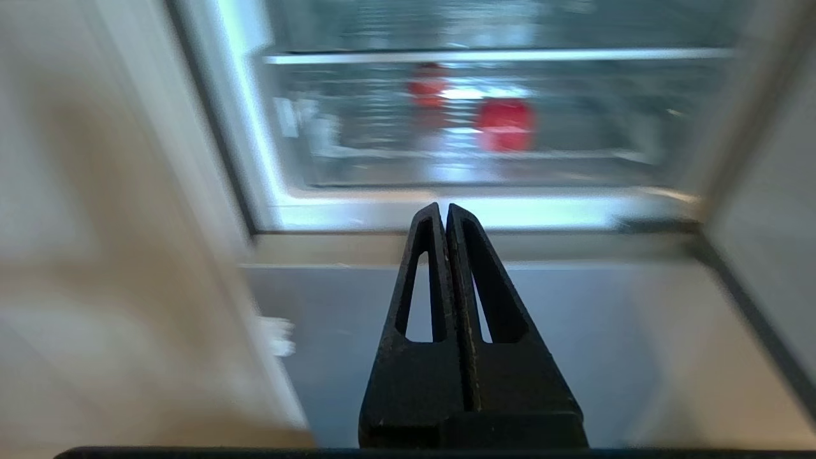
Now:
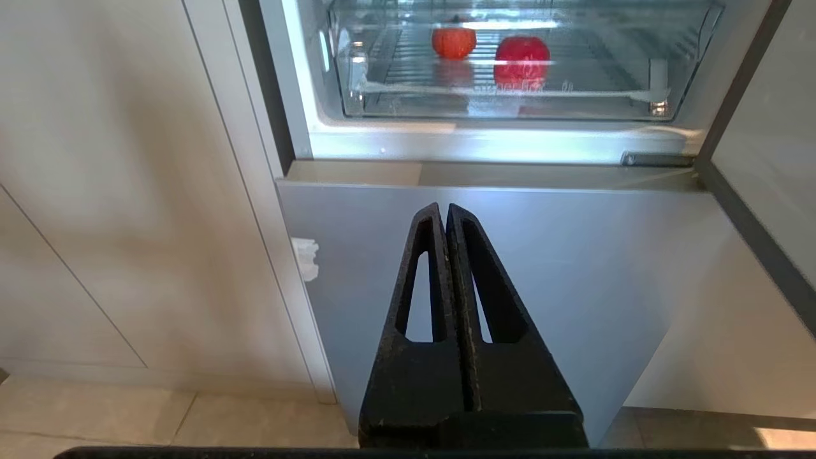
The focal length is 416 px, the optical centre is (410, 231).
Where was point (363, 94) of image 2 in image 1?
[333, 160]
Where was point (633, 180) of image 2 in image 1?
[628, 247]
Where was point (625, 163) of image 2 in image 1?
[620, 229]
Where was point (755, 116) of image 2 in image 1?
[760, 194]
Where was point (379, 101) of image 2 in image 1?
[351, 168]
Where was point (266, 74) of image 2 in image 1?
[223, 143]
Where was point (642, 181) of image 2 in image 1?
[638, 247]
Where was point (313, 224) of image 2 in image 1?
[284, 304]
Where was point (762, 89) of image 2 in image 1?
[768, 168]
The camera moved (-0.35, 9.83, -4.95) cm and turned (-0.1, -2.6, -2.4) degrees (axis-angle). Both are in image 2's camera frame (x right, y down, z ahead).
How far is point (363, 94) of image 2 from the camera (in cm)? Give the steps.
In image 1: (333, 160)
Lens distortion: small
Corrected for the turn = (333, 160) rotated by (0.1, 2.6, 2.4) degrees = (355, 157)
Shift in y = 157 − 94 = 63 px
Pixels from centre = 157 − 231 = -74 px
Depth = (focal length × move down − pixels from centre × move ahead) ÷ shift = (416 × 9.83 − (-74) × (-4.95)) ÷ 63 = (4089.28 − 366.3) ÷ 63 = 3722.98 ÷ 63 = 59.1 cm
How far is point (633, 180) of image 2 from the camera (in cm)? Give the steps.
In image 1: (628, 247)
Lens distortion: small
Corrected for the turn = (628, 247) rotated by (0.1, 2.6, 2.4) degrees = (652, 256)
Shift in y = 256 − 180 = 76 px
Pixels from centre = 256 − 231 = 25 px
Depth = (focal length × move down − pixels from centre × move ahead) ÷ shift = (416 × 9.83 − 25 × (-4.95)) ÷ 76 = (4089.28 − (-123.75)) ÷ 76 = 4213.03 ÷ 76 = 55.4 cm
